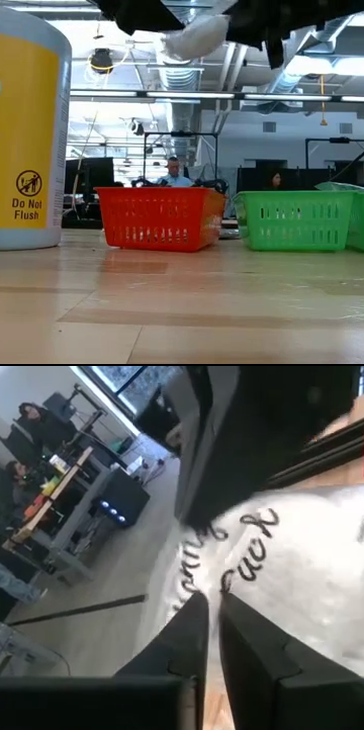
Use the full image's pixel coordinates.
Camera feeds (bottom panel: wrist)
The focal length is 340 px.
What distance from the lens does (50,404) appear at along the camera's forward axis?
4059mm

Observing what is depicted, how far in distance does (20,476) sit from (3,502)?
13.92 inches

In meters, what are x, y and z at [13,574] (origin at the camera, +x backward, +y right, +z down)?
(-4.020, -1.990, 0.317)

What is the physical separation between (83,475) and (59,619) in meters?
1.605

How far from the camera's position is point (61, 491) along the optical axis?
3509 mm

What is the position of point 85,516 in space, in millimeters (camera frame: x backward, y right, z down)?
(-3687, -1048, -345)

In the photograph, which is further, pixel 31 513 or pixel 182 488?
pixel 31 513

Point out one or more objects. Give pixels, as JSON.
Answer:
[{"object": "packet", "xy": [208, 583]}]

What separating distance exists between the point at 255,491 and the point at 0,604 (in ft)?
14.870

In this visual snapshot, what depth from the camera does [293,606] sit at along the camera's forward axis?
113 millimetres

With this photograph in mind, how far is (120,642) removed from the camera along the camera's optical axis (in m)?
2.408

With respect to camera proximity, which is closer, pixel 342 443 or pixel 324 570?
pixel 324 570

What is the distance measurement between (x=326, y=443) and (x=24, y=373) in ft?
15.168

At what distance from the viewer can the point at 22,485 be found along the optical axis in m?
3.640

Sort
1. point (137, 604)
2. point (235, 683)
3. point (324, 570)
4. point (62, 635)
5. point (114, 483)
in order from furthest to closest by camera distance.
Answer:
point (114, 483), point (62, 635), point (137, 604), point (324, 570), point (235, 683)

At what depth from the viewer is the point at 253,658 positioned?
0.224ft

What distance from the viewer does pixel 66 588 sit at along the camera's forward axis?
156.08 inches

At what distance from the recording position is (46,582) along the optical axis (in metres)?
4.456
